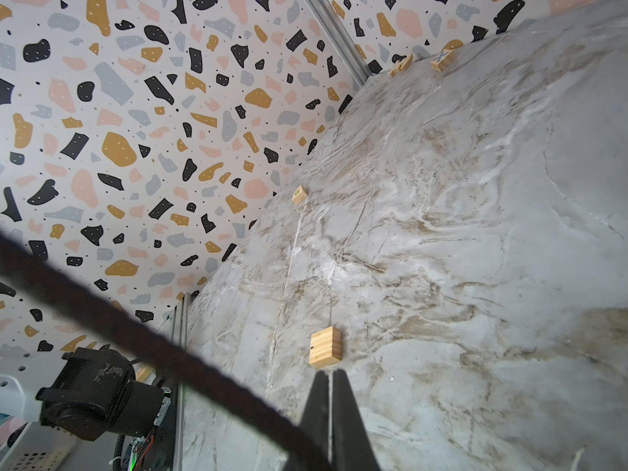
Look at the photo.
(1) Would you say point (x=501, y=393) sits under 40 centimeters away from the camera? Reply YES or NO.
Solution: YES
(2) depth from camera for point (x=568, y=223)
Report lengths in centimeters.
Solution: Seen from the camera, point (x=568, y=223) lies at a depth of 18.1 centimeters.
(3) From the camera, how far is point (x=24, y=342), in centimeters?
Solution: In this image, the depth of point (x=24, y=342) is roughly 62.5 centimeters.
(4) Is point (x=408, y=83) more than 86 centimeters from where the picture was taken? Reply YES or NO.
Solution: NO
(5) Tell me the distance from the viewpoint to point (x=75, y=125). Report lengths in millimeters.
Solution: The estimated depth of point (x=75, y=125) from the camera is 560 millimeters.
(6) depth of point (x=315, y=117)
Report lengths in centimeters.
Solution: The z-distance from the camera to point (x=315, y=117) is 71.9 centimeters.
